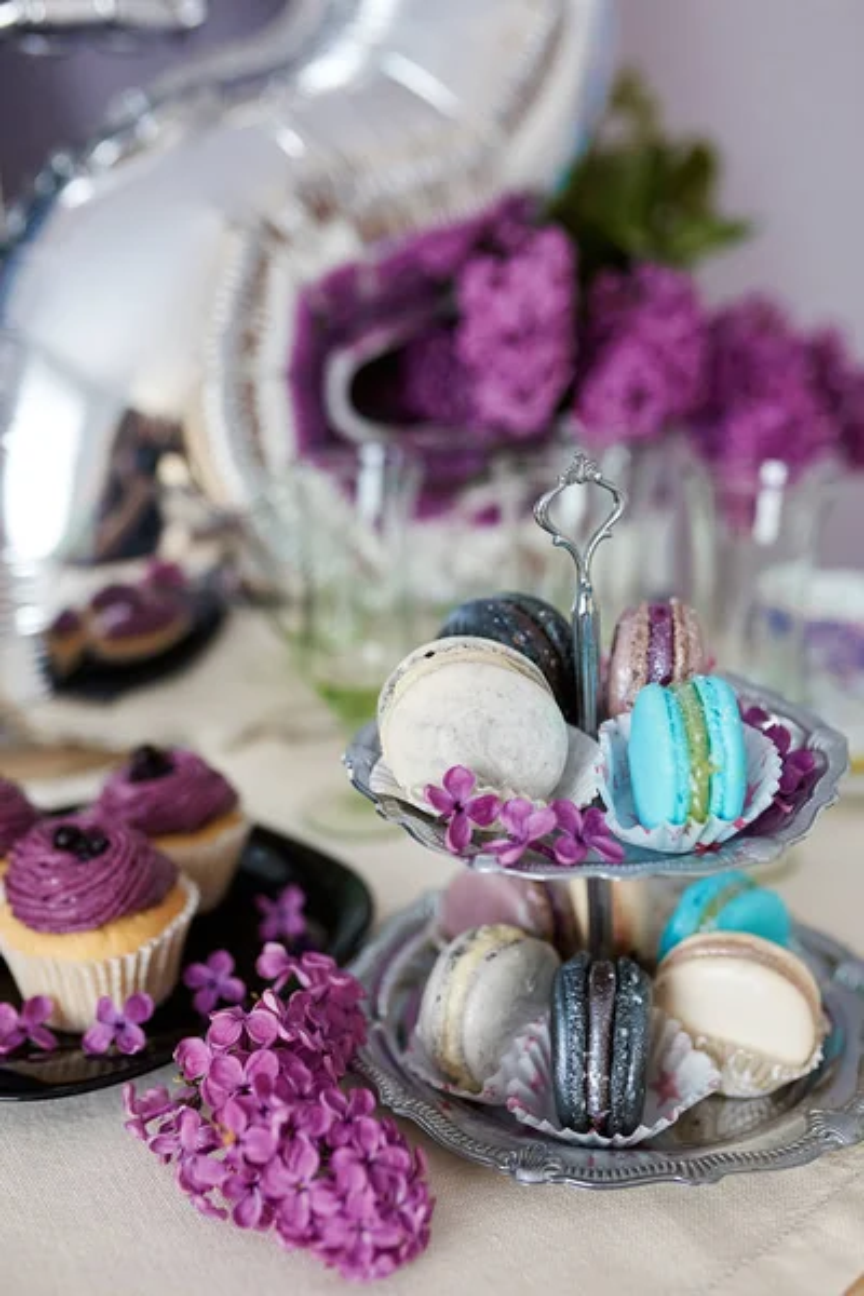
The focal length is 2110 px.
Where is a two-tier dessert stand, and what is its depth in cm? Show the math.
Position in the image: (696, 1128)
Edges: (541, 500), (670, 1180)
Apparent span = √((670 − 541)² + (1180 − 500)²) = 692 px
Real span ≈ 19.9 cm
Depth = focal length × real span ÷ apparent span = 2110 × 19.9 ÷ 692 = 60.7 cm
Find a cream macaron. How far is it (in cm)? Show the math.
Position in the image: (471, 718)
Edges: (381, 694), (567, 744)
Apparent span = √((567 − 381)² + (744 − 694)²) = 193 px
Real span ≈ 5.3 cm
Depth = focal length × real span ÷ apparent span = 2110 × 5.3 ÷ 193 = 57.9 cm
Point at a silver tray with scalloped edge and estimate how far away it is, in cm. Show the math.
Position in the image: (638, 856)
Edges: (383, 817), (837, 791)
Apparent span = √((837 − 383)² + (817 − 791)²) = 455 px
Real span ≈ 12.4 cm
Depth = focal length × real span ÷ apparent span = 2110 × 12.4 ÷ 455 = 57.5 cm
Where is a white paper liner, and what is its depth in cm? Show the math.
Position in the image: (564, 789)
Edges: (374, 791), (597, 770)
Apparent span = √((597 − 374)² + (791 − 770)²) = 224 px
Real span ≈ 6.3 cm
Depth = focal length × real span ÷ apparent span = 2110 × 6.3 ÷ 224 = 59.3 cm
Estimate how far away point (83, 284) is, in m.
0.911
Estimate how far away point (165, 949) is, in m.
0.685
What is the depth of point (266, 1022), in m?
0.577
